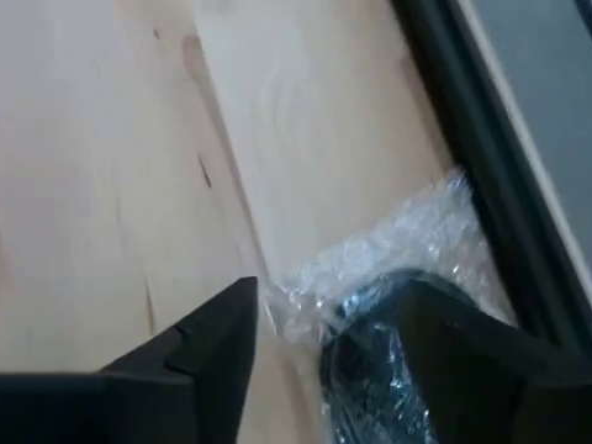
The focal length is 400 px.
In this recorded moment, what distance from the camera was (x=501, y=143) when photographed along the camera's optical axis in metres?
0.168

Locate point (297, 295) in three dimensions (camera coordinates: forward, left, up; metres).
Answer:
(0.155, -0.001, -0.028)

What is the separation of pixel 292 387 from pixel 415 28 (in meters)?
0.167

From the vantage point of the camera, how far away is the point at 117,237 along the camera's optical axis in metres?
0.148

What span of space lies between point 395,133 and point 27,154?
14.9cm

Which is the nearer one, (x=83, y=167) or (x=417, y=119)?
(x=83, y=167)

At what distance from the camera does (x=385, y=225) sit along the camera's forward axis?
0.169 m

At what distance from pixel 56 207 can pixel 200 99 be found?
70 mm

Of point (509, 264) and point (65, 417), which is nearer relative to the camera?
point (65, 417)

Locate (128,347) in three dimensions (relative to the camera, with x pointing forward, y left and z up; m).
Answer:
(0.140, 0.059, -0.044)

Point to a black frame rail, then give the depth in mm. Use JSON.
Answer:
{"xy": [489, 174], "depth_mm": 167}

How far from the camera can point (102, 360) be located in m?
0.137

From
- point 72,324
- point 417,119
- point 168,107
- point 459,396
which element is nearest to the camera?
point 459,396

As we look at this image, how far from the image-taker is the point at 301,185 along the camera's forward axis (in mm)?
166

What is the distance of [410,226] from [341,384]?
2.76 inches

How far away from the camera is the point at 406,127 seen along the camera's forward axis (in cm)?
18.2

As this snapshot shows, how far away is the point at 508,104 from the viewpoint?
17.5 centimetres

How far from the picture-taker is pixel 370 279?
162 millimetres
